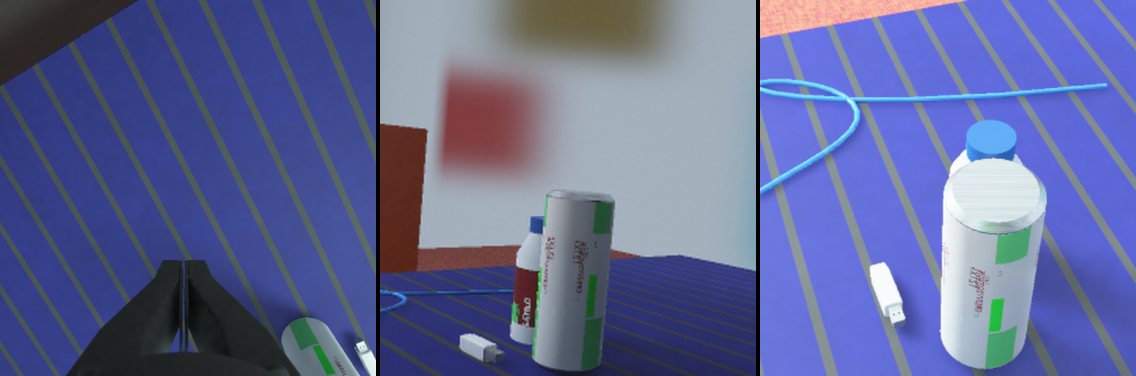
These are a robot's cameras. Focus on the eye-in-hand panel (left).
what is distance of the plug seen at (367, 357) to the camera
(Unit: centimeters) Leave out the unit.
28.5
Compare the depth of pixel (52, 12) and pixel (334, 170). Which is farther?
pixel (52, 12)
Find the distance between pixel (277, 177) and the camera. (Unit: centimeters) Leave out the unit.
27.1
